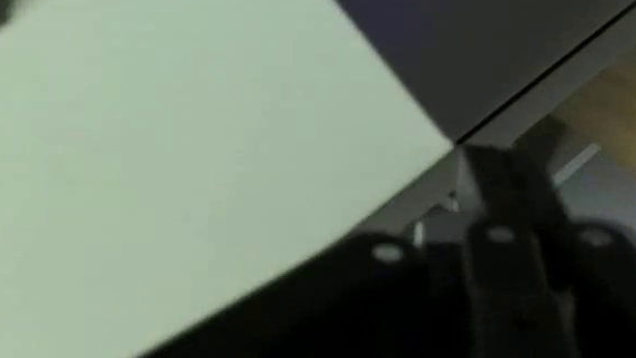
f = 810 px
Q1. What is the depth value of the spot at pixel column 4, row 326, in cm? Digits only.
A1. 20.3

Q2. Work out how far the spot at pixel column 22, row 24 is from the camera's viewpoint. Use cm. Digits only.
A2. 21.9

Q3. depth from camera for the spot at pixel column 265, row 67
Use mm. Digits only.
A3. 231

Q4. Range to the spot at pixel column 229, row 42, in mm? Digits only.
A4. 230

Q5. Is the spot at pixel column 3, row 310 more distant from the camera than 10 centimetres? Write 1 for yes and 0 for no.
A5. 1

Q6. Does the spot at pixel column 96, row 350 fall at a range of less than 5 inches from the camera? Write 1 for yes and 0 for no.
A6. 0

